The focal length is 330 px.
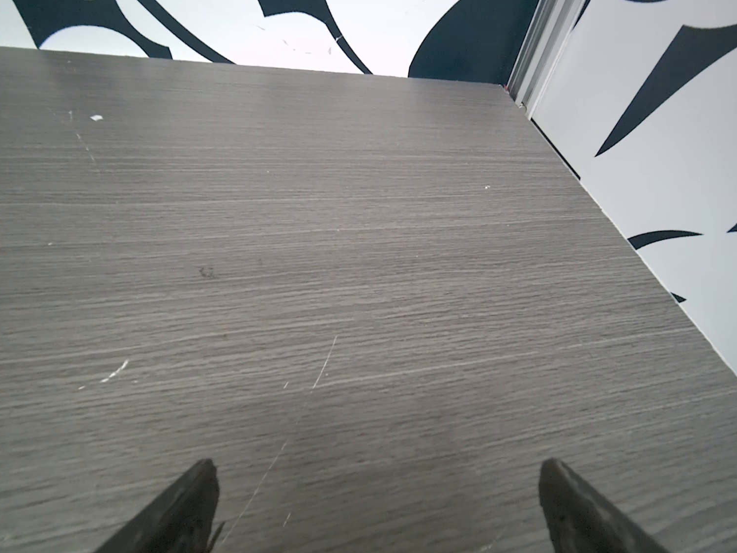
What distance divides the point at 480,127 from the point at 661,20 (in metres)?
0.162

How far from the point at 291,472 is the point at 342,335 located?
63 millimetres

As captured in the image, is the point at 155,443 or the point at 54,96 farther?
the point at 54,96

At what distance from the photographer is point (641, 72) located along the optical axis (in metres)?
0.295

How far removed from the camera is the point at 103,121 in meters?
0.265

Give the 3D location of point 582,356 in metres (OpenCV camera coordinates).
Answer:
(0.124, 0.043, 0.184)

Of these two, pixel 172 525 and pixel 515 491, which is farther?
pixel 515 491

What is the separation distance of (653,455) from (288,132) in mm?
315

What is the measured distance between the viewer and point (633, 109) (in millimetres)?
303

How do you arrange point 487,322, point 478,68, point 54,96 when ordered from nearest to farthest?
point 487,322
point 54,96
point 478,68

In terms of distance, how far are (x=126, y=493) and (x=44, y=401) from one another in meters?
0.054

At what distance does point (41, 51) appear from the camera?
317 mm

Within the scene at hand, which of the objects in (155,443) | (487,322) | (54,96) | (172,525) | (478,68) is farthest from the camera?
(478,68)

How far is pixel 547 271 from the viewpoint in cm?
22.3

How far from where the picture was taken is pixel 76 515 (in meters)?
0.118

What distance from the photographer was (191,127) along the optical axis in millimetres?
273

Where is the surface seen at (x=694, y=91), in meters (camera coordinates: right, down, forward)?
(0.260, -0.137, 0.255)

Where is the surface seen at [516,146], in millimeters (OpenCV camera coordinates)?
(146, -120, 321)

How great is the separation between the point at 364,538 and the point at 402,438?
3.8 cm

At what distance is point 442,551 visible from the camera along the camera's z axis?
0.398ft

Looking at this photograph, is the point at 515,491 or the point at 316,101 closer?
the point at 515,491

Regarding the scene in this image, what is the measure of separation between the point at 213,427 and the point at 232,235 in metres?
0.109

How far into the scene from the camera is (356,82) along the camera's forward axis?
35.9 centimetres
